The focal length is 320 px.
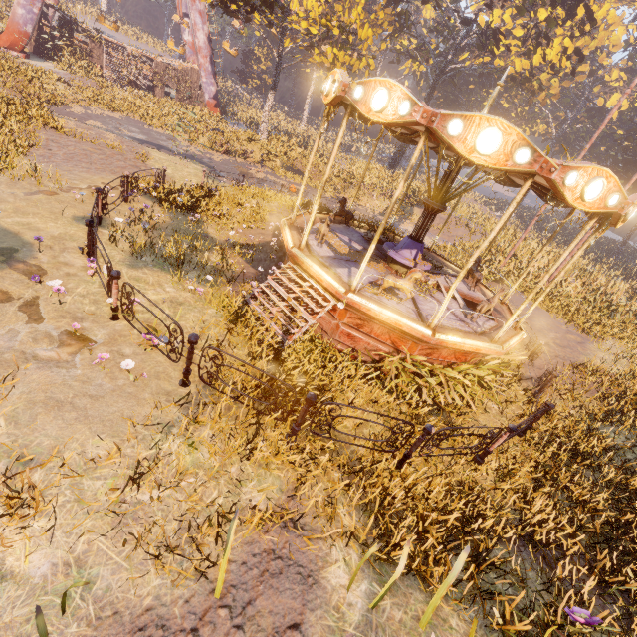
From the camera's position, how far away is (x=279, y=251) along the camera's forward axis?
1148 centimetres

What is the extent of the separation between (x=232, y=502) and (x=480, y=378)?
643 centimetres

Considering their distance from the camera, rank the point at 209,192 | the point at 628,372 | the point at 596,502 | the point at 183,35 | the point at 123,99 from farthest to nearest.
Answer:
the point at 183,35, the point at 123,99, the point at 209,192, the point at 628,372, the point at 596,502

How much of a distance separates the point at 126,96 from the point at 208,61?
8.13 m

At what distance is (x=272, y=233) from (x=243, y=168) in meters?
12.4

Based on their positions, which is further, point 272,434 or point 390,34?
point 390,34

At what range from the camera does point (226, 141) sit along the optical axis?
78.4ft

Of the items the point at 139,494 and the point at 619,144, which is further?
the point at 619,144

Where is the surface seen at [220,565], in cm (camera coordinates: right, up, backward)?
(-109, -274, -353)

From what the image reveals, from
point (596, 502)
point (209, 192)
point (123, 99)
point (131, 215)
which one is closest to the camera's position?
point (596, 502)

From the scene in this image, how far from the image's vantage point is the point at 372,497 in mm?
4922

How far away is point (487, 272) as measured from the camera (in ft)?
52.1

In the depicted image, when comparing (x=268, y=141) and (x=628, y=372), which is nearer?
(x=628, y=372)

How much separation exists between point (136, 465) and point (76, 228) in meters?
6.65

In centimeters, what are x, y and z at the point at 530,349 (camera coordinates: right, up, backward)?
(728, -107, -1091)

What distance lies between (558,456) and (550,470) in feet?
3.37

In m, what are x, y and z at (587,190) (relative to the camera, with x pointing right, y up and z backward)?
(4.48, 2.13, -5.30)

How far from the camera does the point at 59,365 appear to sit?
4.82 m

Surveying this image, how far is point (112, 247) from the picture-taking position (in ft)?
25.3

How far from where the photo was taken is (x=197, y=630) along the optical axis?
10.1 feet

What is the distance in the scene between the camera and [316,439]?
215 inches

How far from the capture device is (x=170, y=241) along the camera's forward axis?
9.23 metres

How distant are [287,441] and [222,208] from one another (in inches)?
368
